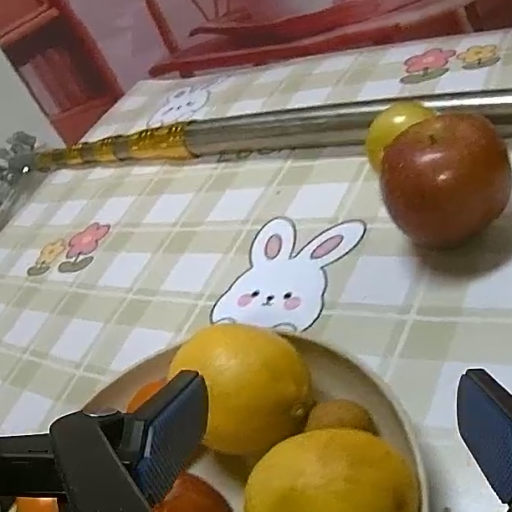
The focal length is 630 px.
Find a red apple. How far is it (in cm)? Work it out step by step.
Position in the image: (445, 176)
Edge pixels: (387, 209), (506, 149)
Size in the image = sqrt((506 - 387)^2 + (209 - 149)^2) = 133 px
True size ≈ 6.4 cm
Depth = focal length * true size / size in the image = 630 * 6.4 / 133 = 30.3 cm
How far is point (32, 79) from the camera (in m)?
0.922
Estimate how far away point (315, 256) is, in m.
0.352
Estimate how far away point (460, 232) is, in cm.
29.4
